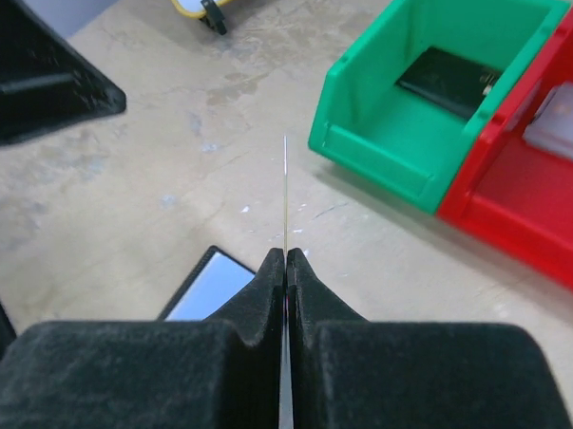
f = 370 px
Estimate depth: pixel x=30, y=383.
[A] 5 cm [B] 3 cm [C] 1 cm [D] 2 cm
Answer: [B]
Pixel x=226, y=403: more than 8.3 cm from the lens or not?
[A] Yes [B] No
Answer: [B]
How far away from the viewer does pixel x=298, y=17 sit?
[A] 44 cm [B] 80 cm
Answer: [A]
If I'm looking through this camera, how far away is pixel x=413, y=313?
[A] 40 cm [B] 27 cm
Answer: [B]
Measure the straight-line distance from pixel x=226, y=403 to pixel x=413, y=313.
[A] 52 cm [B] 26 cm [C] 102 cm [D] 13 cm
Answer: [B]
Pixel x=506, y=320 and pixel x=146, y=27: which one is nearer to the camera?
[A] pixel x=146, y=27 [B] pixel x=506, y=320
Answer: [B]
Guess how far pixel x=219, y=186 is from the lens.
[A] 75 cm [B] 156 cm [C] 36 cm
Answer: [C]
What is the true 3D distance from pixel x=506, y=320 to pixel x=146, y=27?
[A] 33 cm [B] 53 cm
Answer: [B]
